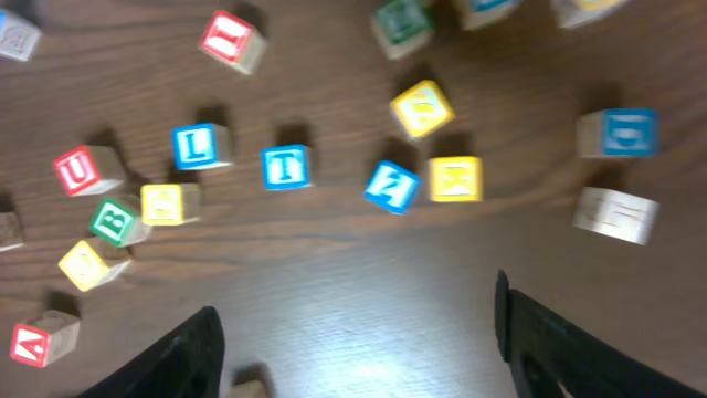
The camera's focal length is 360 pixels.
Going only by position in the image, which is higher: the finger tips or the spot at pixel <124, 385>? the finger tips
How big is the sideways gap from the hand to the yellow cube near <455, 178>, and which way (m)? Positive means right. +0.072
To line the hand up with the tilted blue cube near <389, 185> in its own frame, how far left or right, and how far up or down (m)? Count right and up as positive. [+0.026, -0.025]
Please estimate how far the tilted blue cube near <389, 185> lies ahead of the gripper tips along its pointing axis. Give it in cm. 16.1
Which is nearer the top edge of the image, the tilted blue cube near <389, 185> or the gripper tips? the tilted blue cube near <389, 185>
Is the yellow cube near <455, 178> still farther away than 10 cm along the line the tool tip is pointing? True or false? true
